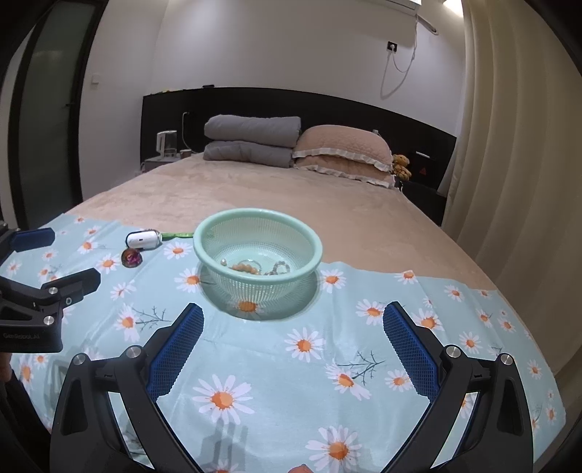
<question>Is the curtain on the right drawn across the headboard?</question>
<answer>No, the curtain hangs to the right of the headboard.</answer>
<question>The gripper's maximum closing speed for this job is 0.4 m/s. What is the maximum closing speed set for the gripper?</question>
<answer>0.4 m/s</answer>
<question>Say whether the bed seen at (255, 189) is located less than 200 cm from the camera that shot this. Yes or no?</question>
<answer>yes</answer>
<question>How far is the daisy-print cloth seen at (276, 368) to the bed seen at (255, 189)?</question>
<answer>69.7 cm</answer>
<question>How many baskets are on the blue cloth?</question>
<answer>One basket</answer>
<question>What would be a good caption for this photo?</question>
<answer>A gripper reaches toward a bedroom scene with a pale green basket resting on a flowery blue cloth.</answer>
